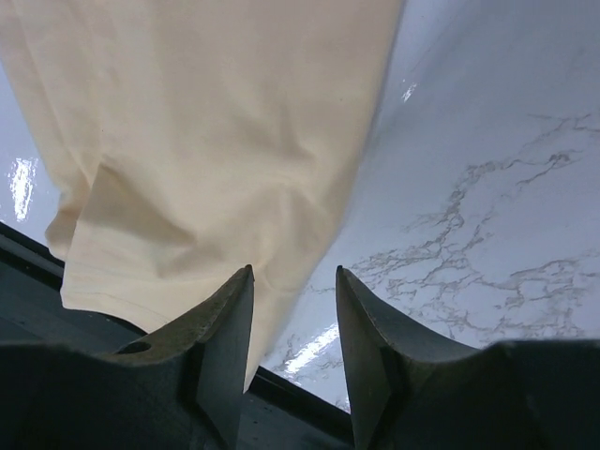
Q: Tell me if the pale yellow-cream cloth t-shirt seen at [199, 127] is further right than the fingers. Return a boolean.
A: false
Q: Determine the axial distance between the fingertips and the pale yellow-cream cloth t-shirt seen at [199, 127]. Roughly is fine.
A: 8 cm
